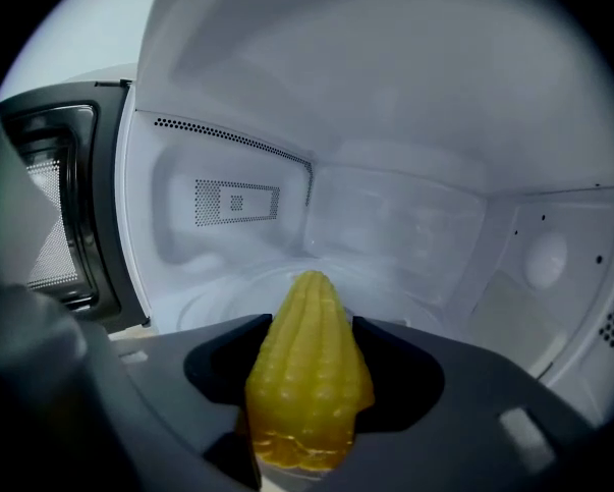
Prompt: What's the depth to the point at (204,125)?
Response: Approximately 0.106 meters

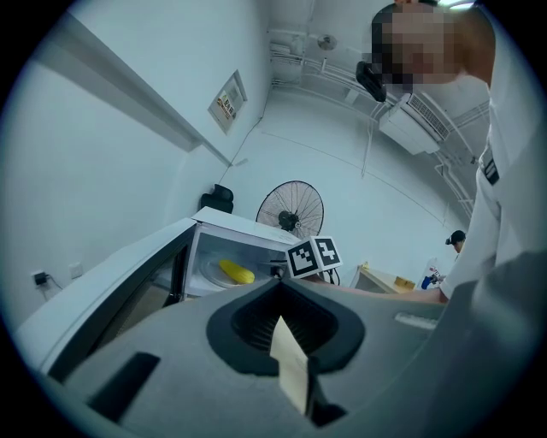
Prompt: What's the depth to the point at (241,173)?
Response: Approximately 1.741 meters

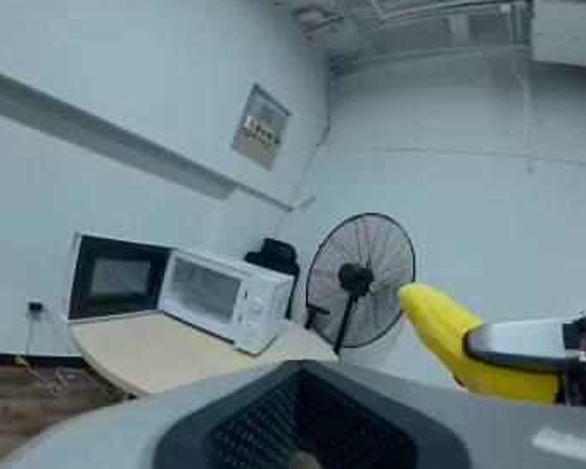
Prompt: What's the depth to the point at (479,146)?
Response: Approximately 1.594 meters

